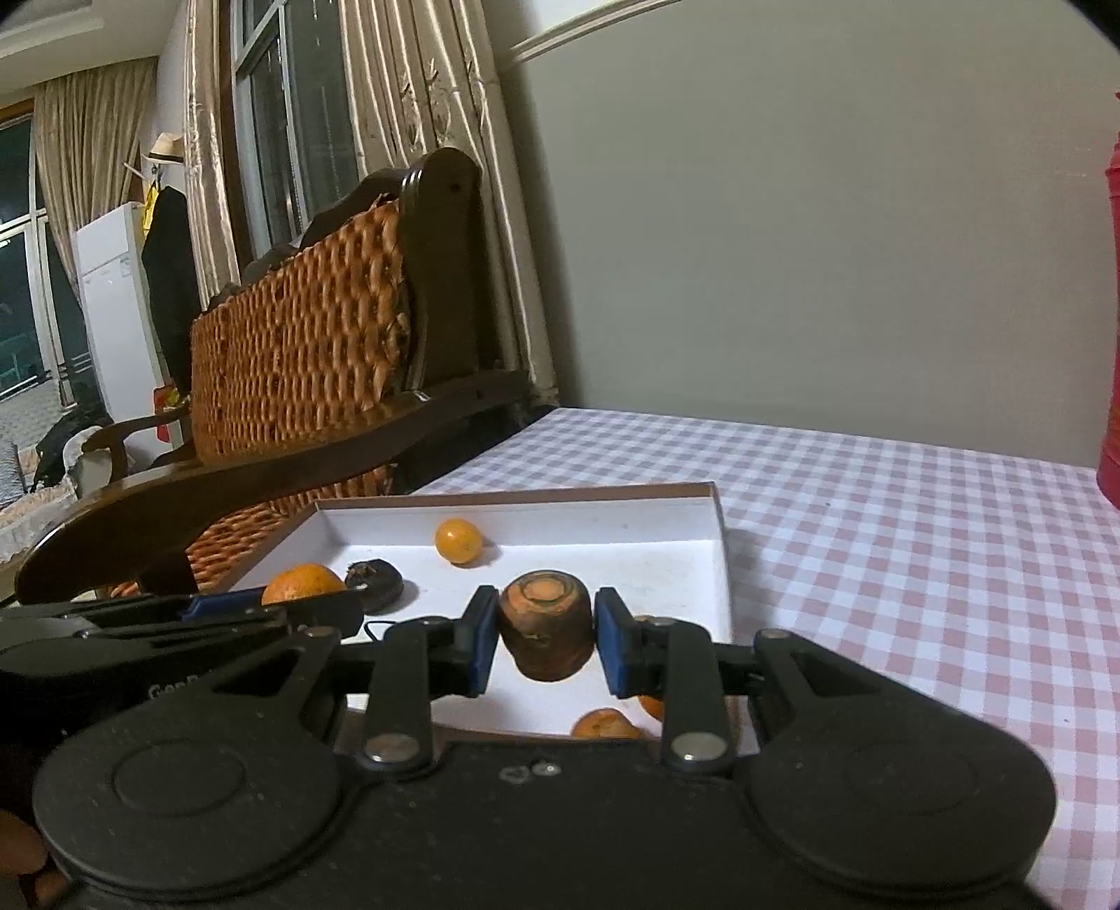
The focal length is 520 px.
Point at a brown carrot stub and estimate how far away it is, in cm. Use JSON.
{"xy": [547, 625], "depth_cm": 13.0}
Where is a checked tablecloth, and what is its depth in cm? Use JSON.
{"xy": [911, 561], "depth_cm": 28.1}
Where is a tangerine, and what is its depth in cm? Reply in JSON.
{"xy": [303, 583], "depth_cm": 19.3}
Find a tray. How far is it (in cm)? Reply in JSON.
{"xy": [722, 561], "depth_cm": 27.2}
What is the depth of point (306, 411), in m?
0.842
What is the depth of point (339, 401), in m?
0.753
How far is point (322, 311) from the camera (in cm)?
78.7
